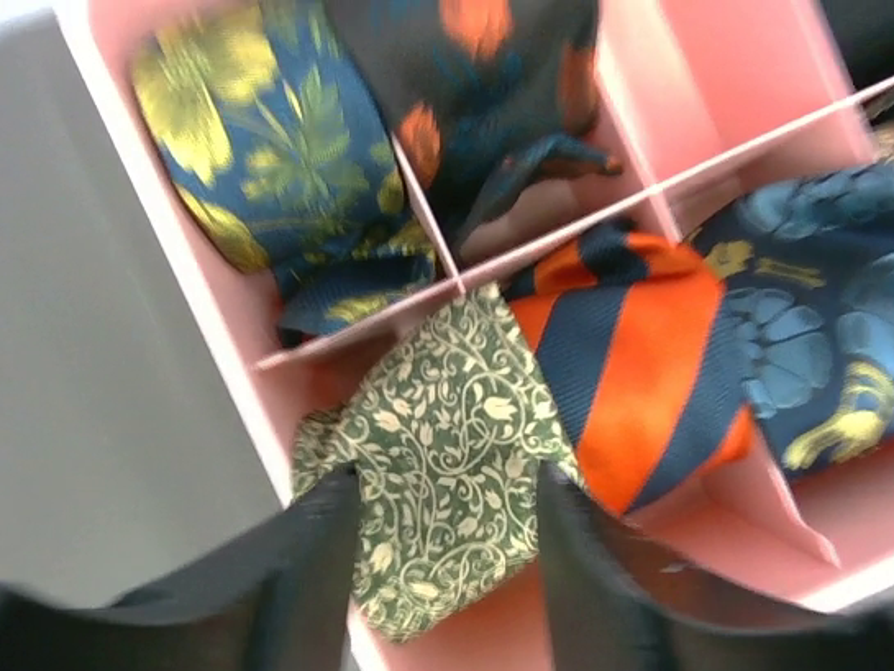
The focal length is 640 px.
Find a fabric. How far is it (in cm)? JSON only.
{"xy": [259, 114], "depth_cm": 16.0}
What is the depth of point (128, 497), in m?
0.244
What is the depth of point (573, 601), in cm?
9.9
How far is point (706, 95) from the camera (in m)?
0.225
